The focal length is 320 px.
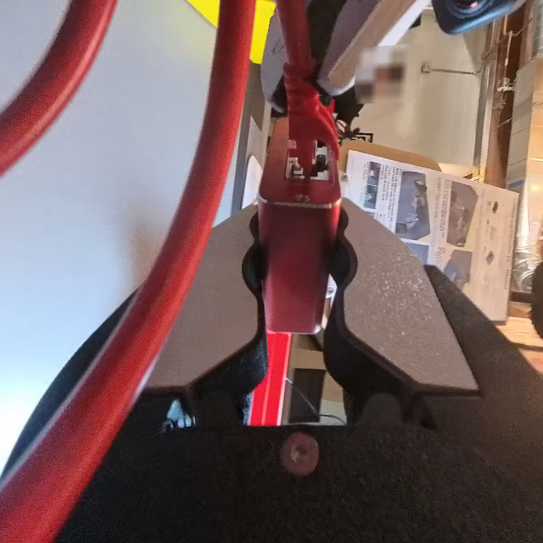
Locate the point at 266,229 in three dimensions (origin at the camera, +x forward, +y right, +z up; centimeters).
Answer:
(9.4, -0.1, 1.3)

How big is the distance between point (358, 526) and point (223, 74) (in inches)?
2.86

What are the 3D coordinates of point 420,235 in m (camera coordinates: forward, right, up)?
(0.573, 0.282, 0.071)

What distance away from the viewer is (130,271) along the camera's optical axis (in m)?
0.249

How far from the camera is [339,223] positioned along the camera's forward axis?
11.1 cm

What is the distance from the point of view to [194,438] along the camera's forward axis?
0.057 metres

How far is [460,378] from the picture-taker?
64mm

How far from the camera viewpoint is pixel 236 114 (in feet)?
0.188

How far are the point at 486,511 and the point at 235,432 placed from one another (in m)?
0.037

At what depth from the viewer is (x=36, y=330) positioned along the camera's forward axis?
0.586 feet

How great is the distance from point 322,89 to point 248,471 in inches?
3.17

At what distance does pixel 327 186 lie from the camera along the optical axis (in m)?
0.091

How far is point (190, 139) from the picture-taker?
11.93 inches

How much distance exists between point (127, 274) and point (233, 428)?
8.35 inches

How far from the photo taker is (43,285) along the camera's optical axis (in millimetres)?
176

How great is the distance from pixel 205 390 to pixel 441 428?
0.146 feet

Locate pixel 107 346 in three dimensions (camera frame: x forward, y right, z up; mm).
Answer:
(54, -25, -11)
